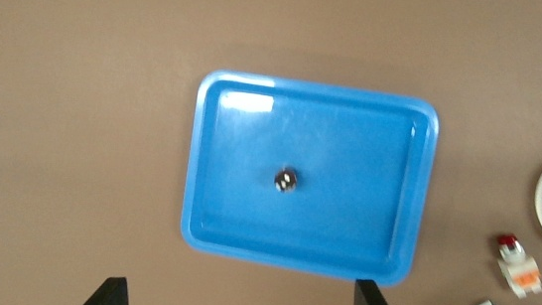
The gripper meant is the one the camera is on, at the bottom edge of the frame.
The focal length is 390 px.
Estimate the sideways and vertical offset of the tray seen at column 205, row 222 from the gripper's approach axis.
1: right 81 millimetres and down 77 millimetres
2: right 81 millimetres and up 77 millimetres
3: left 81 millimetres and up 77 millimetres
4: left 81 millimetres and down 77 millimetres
4
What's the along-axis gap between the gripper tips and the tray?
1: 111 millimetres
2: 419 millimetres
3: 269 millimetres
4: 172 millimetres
2
